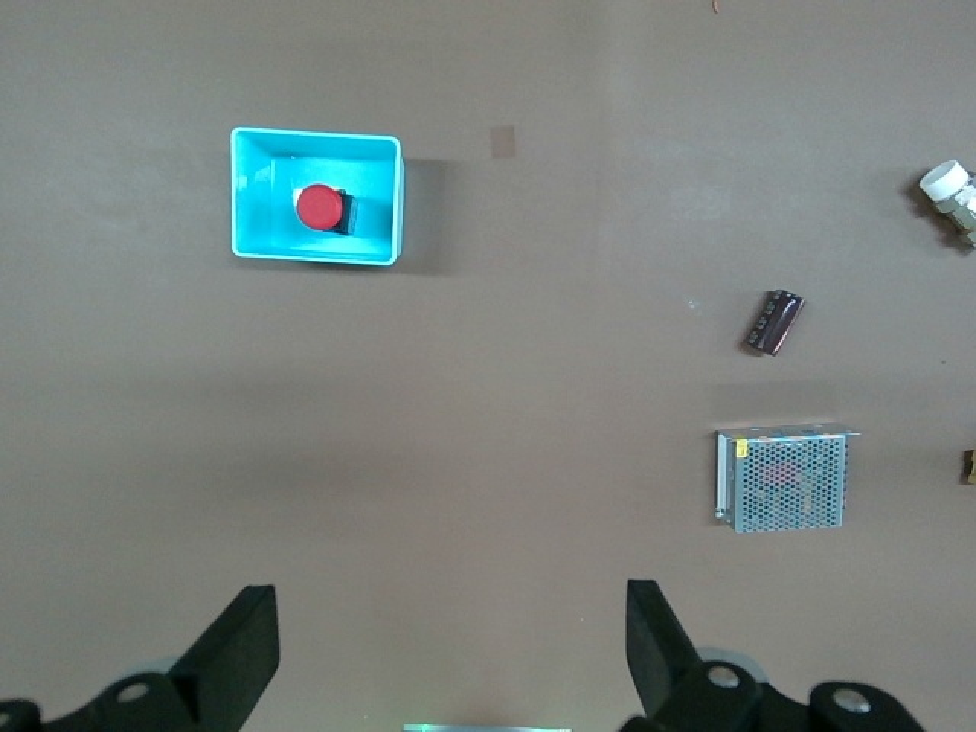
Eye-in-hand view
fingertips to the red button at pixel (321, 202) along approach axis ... 35 cm
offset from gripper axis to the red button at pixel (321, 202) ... 14 cm left / 18 cm up
